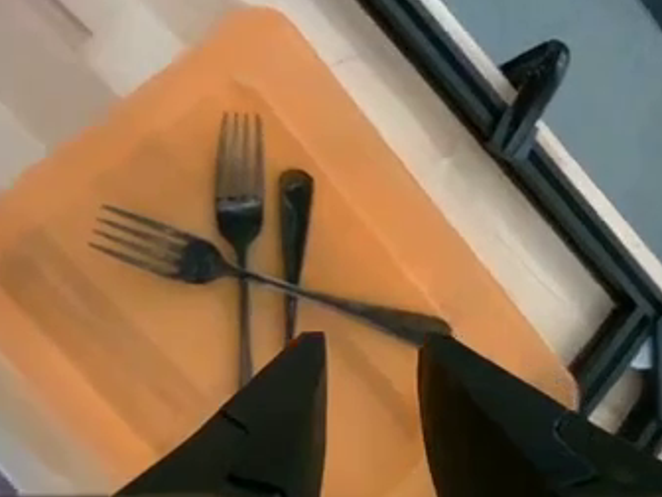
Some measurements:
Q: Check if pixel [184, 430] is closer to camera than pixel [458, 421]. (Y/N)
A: N.
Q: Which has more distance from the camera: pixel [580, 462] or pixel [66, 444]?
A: pixel [66, 444]
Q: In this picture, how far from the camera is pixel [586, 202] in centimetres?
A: 38.8
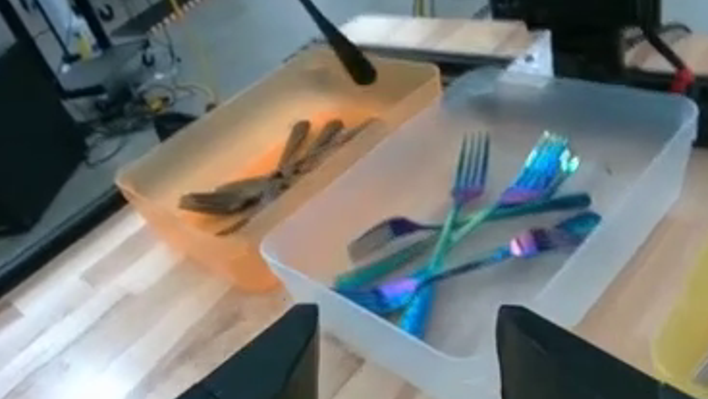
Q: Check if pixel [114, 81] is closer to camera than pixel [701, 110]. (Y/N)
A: N.
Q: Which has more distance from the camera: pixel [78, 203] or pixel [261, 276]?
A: pixel [78, 203]
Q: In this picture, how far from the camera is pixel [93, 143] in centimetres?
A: 299.6
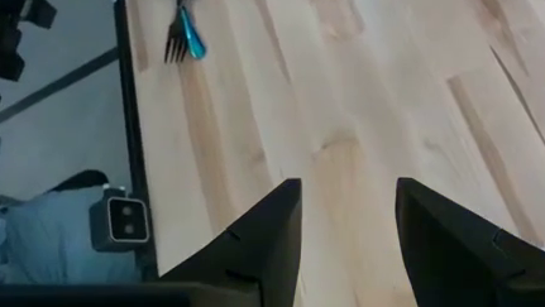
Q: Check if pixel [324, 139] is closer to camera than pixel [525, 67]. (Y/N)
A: N.
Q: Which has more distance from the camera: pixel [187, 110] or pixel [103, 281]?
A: pixel [103, 281]
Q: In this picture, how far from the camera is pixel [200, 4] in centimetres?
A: 48.9
